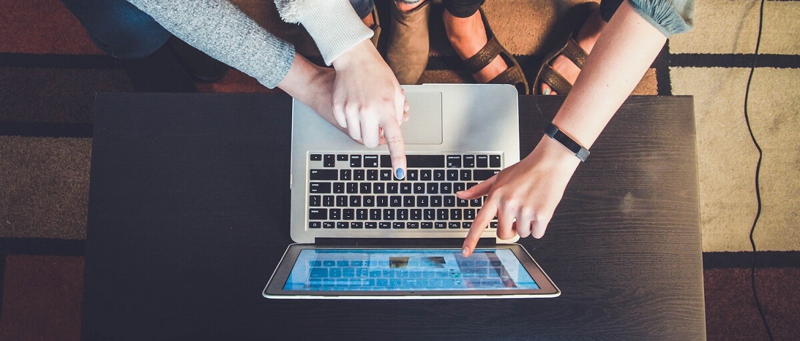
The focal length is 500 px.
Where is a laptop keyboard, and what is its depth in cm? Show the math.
Pixel: (393, 196)
Endpoints: (309, 195), (499, 171)
Size in the image = sqrt((499 - 309)^2 + (195 - 171)^2) = 192 px
True size ≈ 25.1 cm
Distance = focal length * true size / size in the image = 500 * 25.1 / 192 = 65.4 cm
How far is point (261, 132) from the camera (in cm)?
67.1
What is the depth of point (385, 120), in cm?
59.7
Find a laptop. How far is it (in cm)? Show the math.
Pixel: (407, 211)
Endpoints: (263, 293), (517, 161)
Size in the image = sqrt((517 - 263)^2 + (293 - 161)^2) = 286 px
True size ≈ 37.4 cm
Distance = focal length * true size / size in the image = 500 * 37.4 / 286 = 65.4 cm
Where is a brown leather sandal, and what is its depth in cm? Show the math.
Pixel: (491, 55)
Endpoints: (477, 9), (525, 93)
Size in the image = sqrt((525 - 477)^2 + (93 - 9)^2) = 97 px
True size ≈ 19.8 cm
Distance = focal length * true size / size in the image = 500 * 19.8 / 97 = 102.1 cm
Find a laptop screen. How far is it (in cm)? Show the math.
Pixel: (405, 271)
Endpoints: (293, 271), (525, 271)
Size in the image = 525 - 293 = 232 px
True size ≈ 27.6 cm
Distance = focal length * true size / size in the image = 500 * 27.6 / 232 = 59.5 cm
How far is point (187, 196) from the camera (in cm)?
66.6
